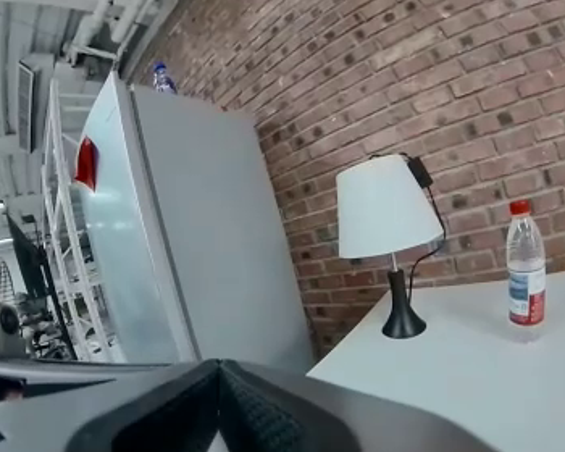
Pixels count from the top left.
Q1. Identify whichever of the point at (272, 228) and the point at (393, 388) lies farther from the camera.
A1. point at (272, 228)

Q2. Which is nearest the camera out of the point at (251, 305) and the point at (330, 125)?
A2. point at (251, 305)

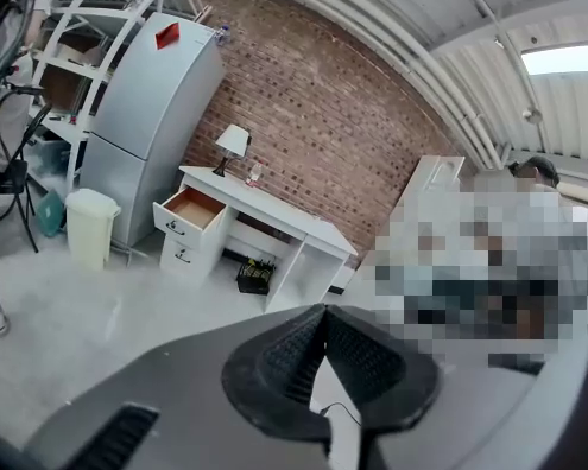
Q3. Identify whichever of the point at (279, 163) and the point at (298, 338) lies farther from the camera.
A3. point at (279, 163)

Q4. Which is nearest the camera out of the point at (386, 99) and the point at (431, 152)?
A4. point at (386, 99)

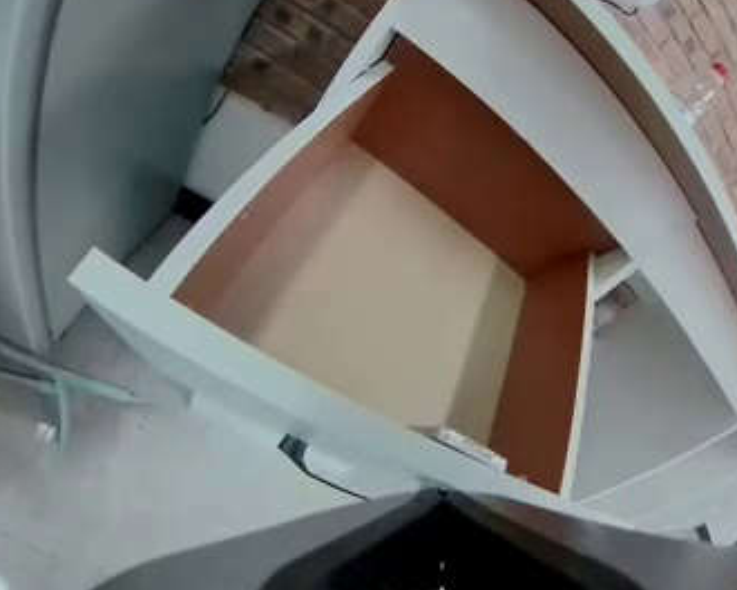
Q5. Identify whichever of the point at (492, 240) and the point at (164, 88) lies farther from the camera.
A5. point at (164, 88)

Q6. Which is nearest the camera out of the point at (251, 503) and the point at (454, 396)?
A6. point at (454, 396)

